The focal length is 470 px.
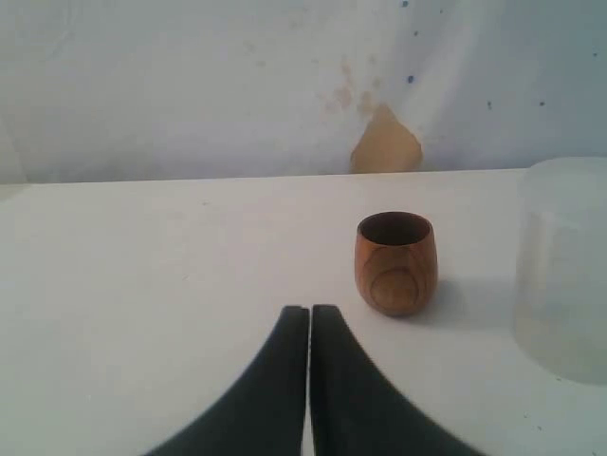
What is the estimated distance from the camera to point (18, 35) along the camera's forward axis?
2.454ft

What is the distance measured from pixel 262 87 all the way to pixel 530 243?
449 millimetres

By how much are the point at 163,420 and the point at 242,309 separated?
0.432ft

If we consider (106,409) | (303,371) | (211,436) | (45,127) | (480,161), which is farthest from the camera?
(45,127)

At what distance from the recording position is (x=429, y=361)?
1.223 feet

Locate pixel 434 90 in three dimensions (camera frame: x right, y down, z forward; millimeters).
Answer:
(199, -174, 706)

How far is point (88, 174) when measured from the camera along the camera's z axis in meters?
0.856

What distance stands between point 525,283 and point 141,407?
1.170ft

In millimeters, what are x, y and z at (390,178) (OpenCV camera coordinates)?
(138, -45, 733)

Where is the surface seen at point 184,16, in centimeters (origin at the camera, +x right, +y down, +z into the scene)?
(-17.7, -28.5, 70.7)

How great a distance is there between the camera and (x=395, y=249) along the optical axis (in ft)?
1.265

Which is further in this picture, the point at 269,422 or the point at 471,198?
the point at 471,198

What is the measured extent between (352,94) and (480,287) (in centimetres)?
38.5

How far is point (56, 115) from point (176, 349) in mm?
577

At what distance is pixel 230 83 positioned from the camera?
29.33 inches

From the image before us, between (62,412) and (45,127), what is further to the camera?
(45,127)

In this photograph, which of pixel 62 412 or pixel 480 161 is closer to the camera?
pixel 62 412

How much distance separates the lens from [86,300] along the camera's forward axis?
1.604 ft

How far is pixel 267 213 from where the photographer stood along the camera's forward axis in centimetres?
64.8

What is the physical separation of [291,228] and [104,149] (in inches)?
16.68

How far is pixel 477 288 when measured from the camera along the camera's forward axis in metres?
0.452

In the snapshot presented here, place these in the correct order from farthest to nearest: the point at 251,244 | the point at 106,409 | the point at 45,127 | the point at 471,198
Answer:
the point at 45,127, the point at 471,198, the point at 251,244, the point at 106,409

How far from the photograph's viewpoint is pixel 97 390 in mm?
374
